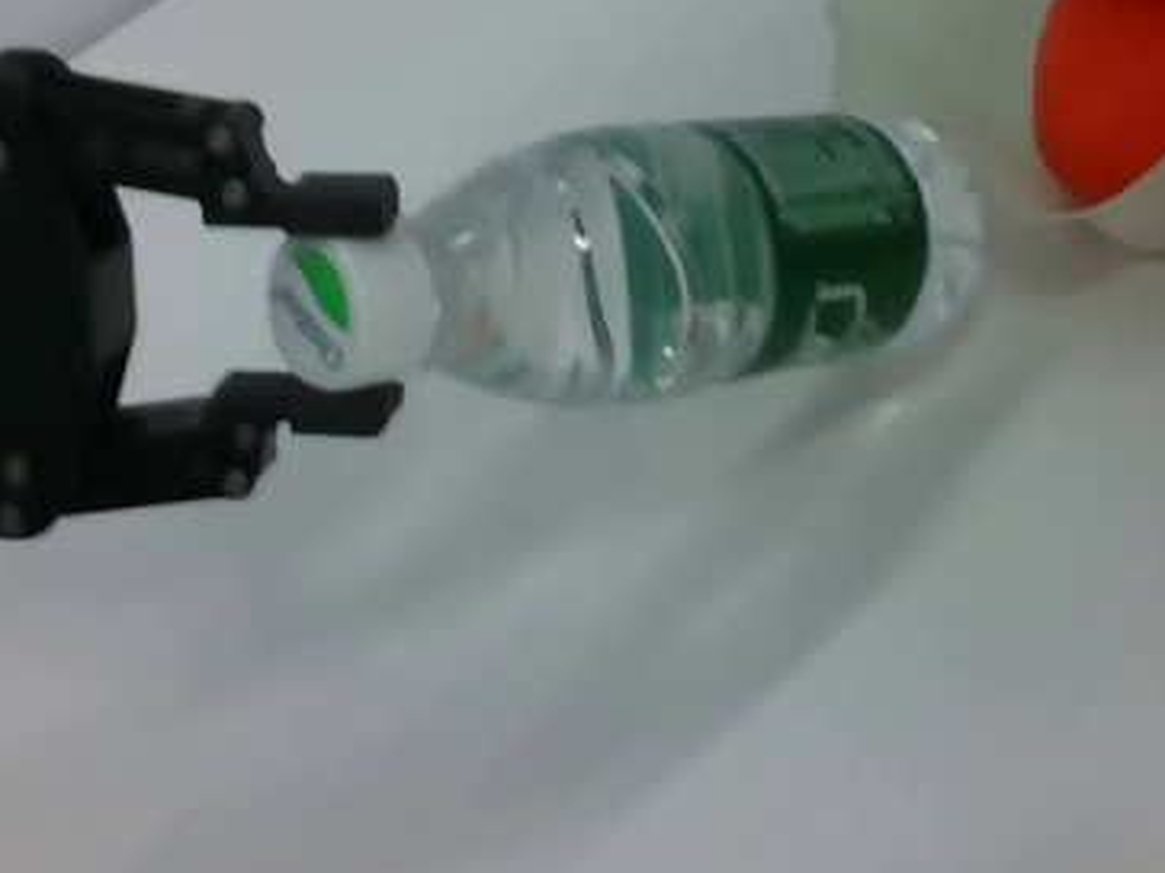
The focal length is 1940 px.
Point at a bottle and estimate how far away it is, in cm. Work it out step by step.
Location: (685, 258)
Edges: (609, 125), (639, 400)
Span in pixels = √((639 - 609)² + (400 - 125)²) = 277 px
True span ≈ 6.2 cm
Depth = focal length × true span / span in pixels = 1940 × 6.2 / 277 = 43.4 cm
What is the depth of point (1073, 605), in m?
0.435
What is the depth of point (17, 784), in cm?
53.0
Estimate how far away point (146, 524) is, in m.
0.603
